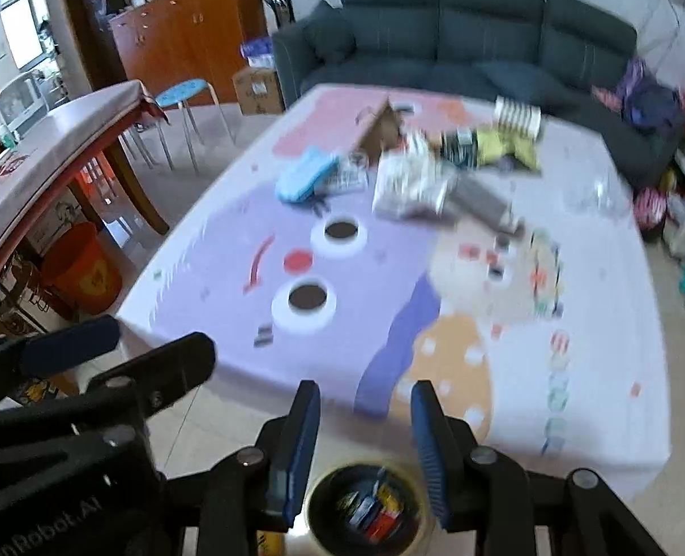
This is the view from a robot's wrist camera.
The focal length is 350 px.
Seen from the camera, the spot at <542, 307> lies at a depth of 32.0 cm.
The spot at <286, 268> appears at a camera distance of 38.2 cm.
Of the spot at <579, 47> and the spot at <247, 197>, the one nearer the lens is the spot at <247, 197>.
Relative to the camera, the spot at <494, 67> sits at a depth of 123.3 cm.
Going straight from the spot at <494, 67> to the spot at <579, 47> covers 68.4 cm.
